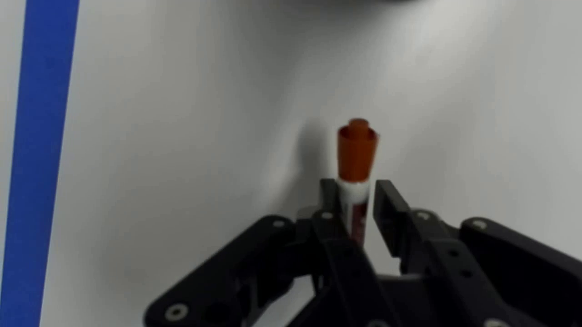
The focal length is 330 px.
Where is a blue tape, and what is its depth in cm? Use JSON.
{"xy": [49, 15], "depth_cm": 16.4}
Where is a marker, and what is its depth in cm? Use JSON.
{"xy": [356, 135], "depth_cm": 14.5}
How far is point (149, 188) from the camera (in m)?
0.19
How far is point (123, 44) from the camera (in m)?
0.17
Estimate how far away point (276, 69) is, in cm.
17.7
